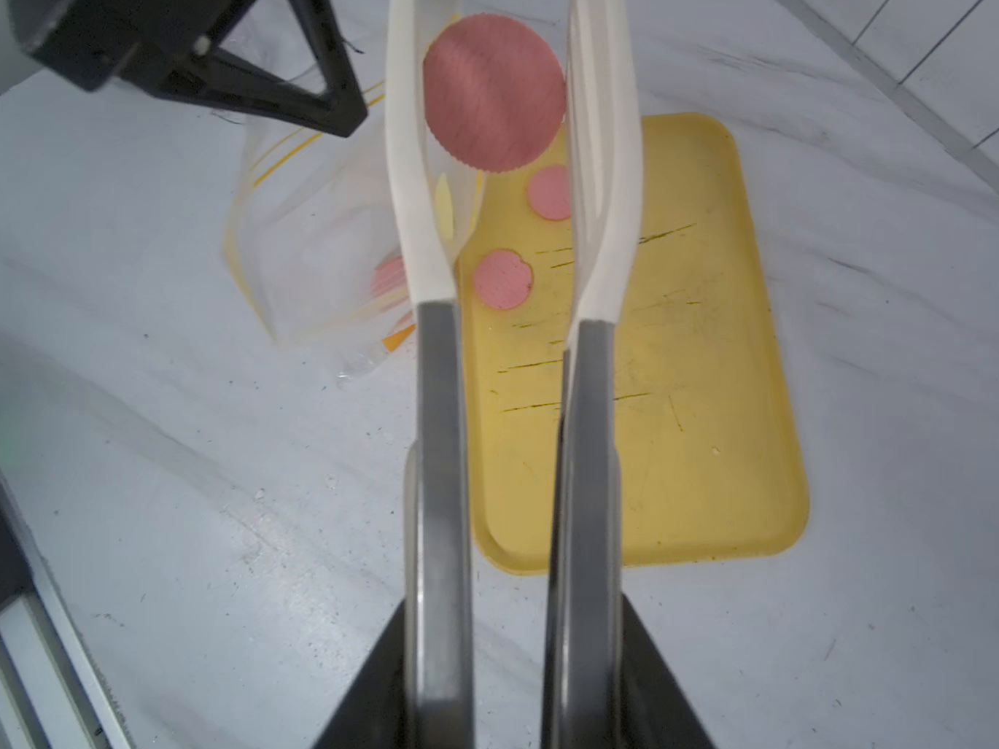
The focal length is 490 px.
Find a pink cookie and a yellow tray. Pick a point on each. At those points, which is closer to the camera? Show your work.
Pink cookie: at (502, 271), depth ≈ 36.7 cm
Yellow tray: at (716, 499), depth ≈ 32.7 cm
Compare the depths: 32.7 < 36.7
Closer: yellow tray
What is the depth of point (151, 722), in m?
0.305
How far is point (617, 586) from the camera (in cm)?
6.5
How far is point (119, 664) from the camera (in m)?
0.313
